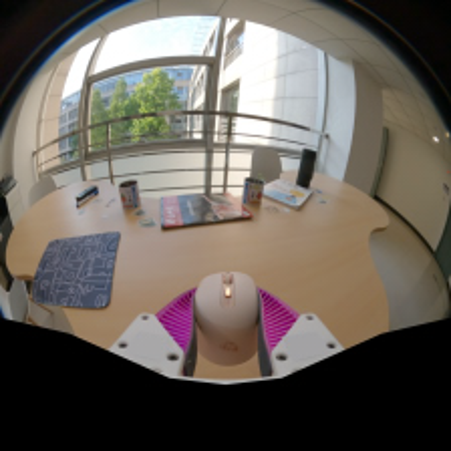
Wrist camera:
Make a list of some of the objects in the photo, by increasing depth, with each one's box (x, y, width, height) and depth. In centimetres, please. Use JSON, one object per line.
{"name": "printed mug", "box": [119, 181, 22, 26], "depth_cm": 51.4}
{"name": "magazine", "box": [161, 193, 91, 35], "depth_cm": 56.8}
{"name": "black stapler", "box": [77, 185, 22, 22], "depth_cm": 60.5}
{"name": "printed mug", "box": [242, 177, 22, 26], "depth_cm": 61.0}
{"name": "magazine", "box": [264, 179, 48, 30], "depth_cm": 75.2}
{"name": "black cylindrical speaker", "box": [296, 149, 20, 38], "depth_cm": 81.1}
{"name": "white chair", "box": [250, 149, 32, 34], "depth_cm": 155.0}

